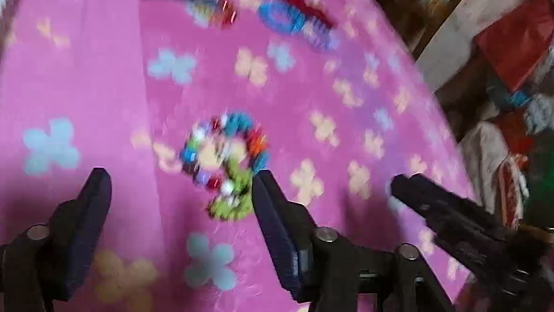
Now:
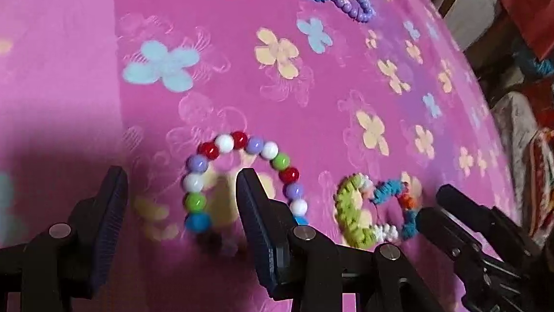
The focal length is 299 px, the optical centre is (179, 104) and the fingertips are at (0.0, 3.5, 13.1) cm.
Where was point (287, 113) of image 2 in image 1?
[256, 108]
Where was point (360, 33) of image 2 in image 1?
[320, 59]
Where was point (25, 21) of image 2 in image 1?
[76, 26]
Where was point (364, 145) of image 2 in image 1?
[316, 137]
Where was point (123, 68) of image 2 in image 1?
[146, 64]
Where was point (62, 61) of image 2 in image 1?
[106, 56]
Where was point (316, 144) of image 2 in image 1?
[277, 131]
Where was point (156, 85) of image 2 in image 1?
[168, 78]
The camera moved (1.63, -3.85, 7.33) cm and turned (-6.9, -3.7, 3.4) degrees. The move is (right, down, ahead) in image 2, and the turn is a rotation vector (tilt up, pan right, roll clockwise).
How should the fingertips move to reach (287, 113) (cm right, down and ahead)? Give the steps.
Same point in image 1: (256, 108)
Lens distortion: small
Corrected for the turn = (256, 108) rotated by (6.9, 3.7, -3.4) degrees = (277, 66)
Parallax in y = 66 - 113 = -47 px
Pixels from centre = 66 - 104 = -38 px
Depth = (focal length * move down - pixels from centre * move ahead) / parallax = (299 * (-3.85) - (-38) * 7.33) / (-47) = (-1151.15 - (-278.54)) / (-47) = -872.61 / (-47) = 18.6 cm
Right of the camera: about 7.0 cm
Down from the camera: about 0.6 cm
From the fingertips = (right, down, depth) - fingertips = (7.0, 0.6, 18.6) - (0.0, 3.5, 13.1) = (7.0, -2.9, 5.5) cm
Between the fingers? no
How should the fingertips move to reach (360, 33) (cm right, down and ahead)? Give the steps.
Same point in image 1: (320, 59)
Lens distortion: too large to triangulate
Depth by eye: about 25.7 cm
Right of the camera: about 18.3 cm
Down from the camera: about -7.2 cm
From the fingertips = (right, down, depth) - fingertips = (18.3, -7.2, 25.7) - (0.0, 3.5, 13.1) = (18.3, -10.7, 12.6) cm
Between the fingers? no
